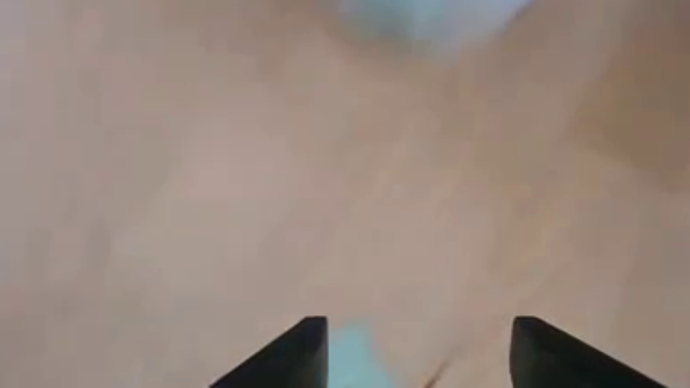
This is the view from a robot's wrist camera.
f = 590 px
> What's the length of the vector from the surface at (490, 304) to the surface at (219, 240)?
Best guess: 9.7 centimetres.
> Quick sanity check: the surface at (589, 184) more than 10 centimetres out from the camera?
Yes
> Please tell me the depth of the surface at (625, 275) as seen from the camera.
About 22.8 centimetres.
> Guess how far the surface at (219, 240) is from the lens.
That's 19.3 centimetres.
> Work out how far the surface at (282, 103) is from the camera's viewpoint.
That's 22.8 centimetres.
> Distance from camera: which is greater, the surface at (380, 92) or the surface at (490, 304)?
Looks like the surface at (380, 92).
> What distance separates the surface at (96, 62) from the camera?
Looks like 21.6 centimetres.
